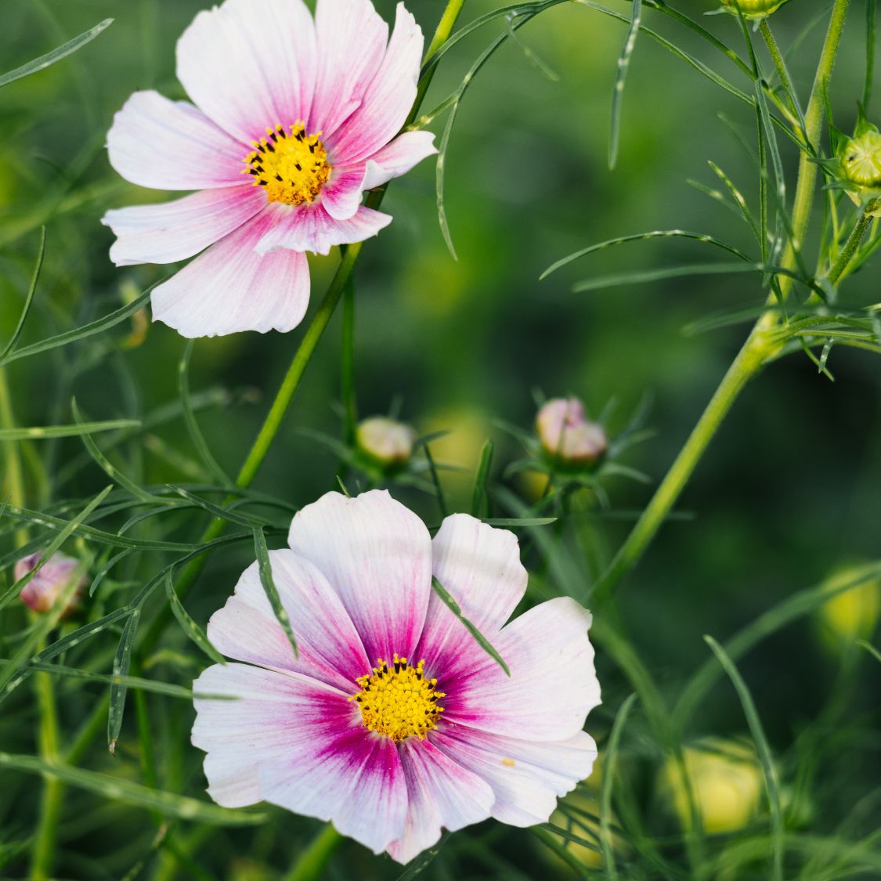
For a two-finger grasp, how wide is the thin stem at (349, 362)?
Measured across, the thin stem at (349, 362) comes to 0.003 metres.
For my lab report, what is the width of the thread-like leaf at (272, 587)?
The thread-like leaf at (272, 587) is approximately 0.002 metres in width.
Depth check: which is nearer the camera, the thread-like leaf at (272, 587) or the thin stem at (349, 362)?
For the thread-like leaf at (272, 587) versus the thin stem at (349, 362), closer to the camera is the thread-like leaf.
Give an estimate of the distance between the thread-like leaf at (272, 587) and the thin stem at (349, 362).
The thread-like leaf at (272, 587) and the thin stem at (349, 362) sit about 0.071 metres from each other.
